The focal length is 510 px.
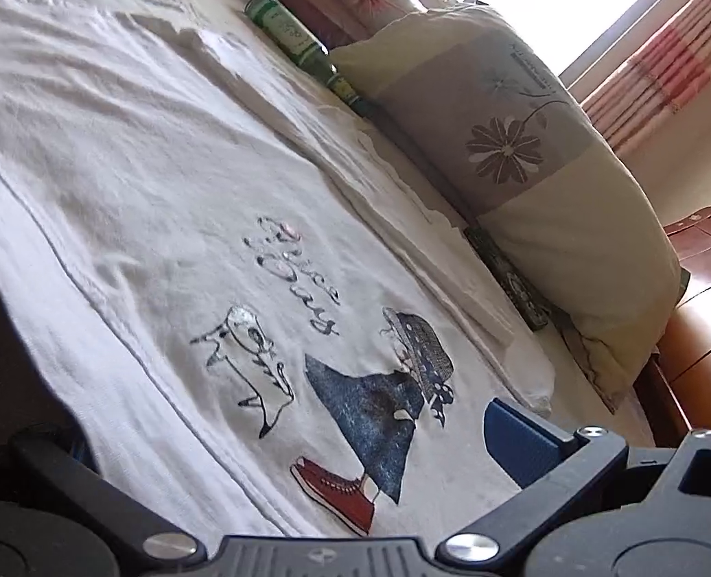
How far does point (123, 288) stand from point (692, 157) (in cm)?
270.2

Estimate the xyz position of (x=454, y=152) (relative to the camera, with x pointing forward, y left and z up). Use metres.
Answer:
(0.694, -0.141, 0.190)

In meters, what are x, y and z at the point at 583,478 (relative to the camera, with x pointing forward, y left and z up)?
(0.074, -0.038, -0.031)

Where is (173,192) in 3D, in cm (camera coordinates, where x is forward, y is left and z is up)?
(23.9, 8.9, 4.7)

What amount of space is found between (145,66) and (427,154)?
0.487 m

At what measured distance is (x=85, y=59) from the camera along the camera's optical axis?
9.45 inches

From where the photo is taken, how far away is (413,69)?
691mm

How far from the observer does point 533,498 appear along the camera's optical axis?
7.0 centimetres

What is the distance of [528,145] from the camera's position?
67.7 centimetres

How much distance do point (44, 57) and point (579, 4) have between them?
112.72 inches

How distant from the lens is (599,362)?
2.161 feet

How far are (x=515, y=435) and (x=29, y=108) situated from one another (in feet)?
0.763

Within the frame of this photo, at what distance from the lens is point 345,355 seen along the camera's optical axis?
0.253 meters

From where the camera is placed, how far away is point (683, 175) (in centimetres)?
207.3

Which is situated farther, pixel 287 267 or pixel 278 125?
pixel 278 125

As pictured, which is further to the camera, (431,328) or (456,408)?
(431,328)

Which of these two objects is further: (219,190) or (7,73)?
(219,190)

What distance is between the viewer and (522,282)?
681mm

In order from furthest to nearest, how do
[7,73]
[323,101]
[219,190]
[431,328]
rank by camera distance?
[323,101] > [431,328] > [219,190] > [7,73]

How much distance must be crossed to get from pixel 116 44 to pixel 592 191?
63.9 cm

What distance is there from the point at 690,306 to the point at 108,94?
131.2 centimetres

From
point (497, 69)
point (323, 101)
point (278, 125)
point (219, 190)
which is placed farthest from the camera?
point (497, 69)

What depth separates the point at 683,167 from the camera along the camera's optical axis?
212.8 cm
